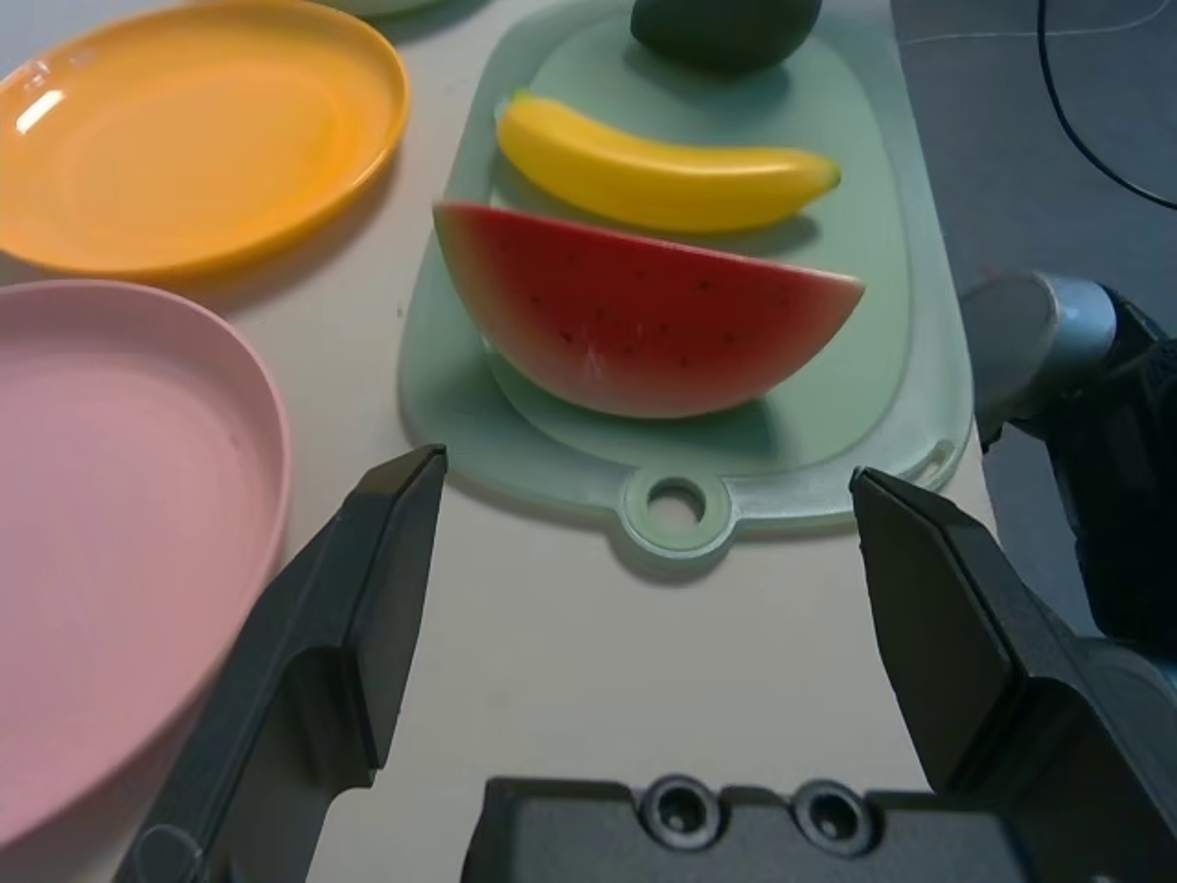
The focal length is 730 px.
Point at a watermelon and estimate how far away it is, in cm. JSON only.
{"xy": [644, 313], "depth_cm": 20.5}
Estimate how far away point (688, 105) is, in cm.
32.5
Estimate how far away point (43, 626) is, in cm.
20.4
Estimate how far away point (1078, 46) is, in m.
1.695
